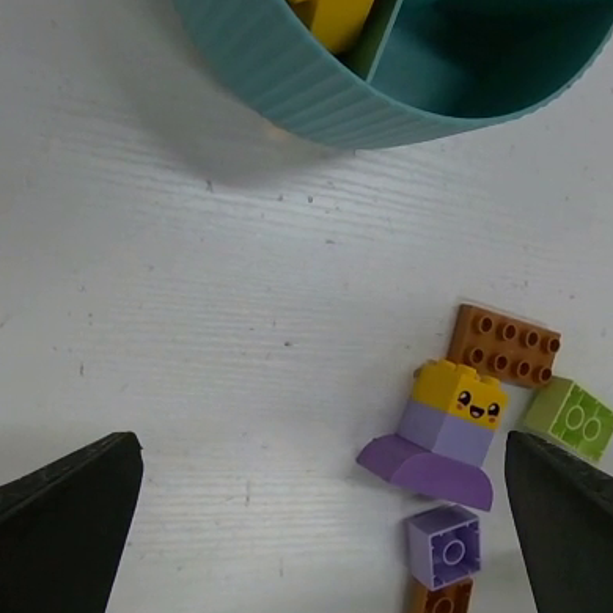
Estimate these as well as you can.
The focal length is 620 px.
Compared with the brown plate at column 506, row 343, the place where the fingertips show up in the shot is lower.
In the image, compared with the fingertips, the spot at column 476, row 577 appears lower.
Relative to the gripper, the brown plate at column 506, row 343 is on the right.
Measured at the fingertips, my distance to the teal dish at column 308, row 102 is 0.109 m.
